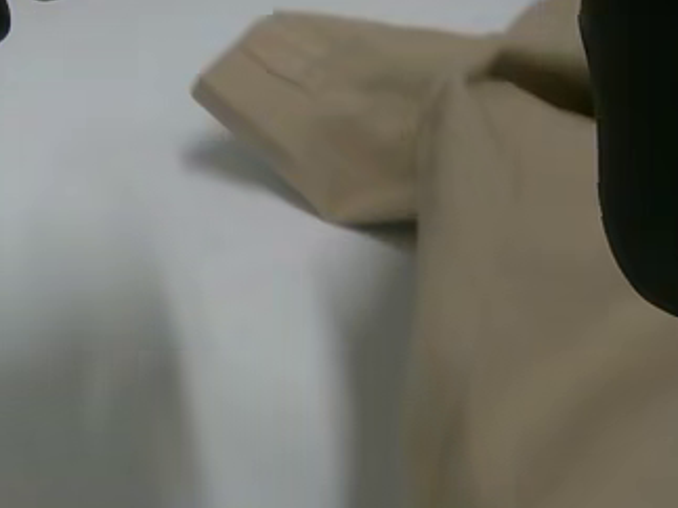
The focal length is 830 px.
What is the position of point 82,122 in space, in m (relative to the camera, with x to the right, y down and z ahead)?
(-0.121, -0.062, 0.377)

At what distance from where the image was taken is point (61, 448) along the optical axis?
212 mm

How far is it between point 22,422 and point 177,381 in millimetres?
43

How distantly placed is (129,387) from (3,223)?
107mm

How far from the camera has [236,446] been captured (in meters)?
0.22

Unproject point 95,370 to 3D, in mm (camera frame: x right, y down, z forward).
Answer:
(-71, 34, 237)

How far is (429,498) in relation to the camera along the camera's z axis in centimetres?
19.7

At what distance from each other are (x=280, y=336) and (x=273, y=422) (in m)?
0.04

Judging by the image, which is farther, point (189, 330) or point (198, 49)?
point (198, 49)

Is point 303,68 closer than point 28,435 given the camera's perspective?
No

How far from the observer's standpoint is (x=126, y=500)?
200mm

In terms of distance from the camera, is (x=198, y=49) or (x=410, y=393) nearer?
(x=410, y=393)

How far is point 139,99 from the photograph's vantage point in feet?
1.32

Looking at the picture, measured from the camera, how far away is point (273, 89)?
0.33 metres

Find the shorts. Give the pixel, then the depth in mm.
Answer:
(609,477), 204 mm

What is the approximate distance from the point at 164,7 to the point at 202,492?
0.41 metres

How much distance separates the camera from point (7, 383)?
0.755 feet

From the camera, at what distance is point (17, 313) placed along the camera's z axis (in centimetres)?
25.7
